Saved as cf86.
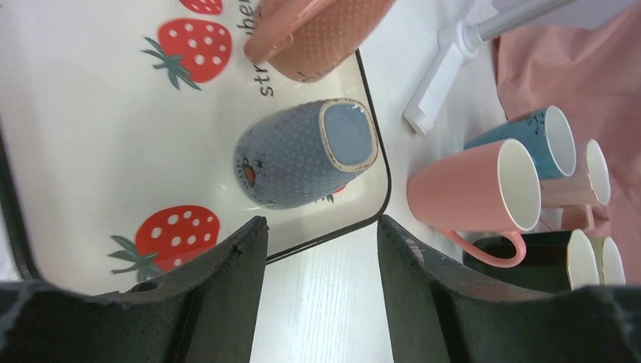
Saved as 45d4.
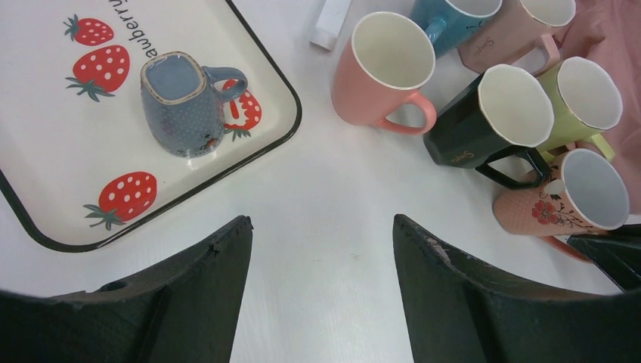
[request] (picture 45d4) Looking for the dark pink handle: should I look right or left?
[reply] right
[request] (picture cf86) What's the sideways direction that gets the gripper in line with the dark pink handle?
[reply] right
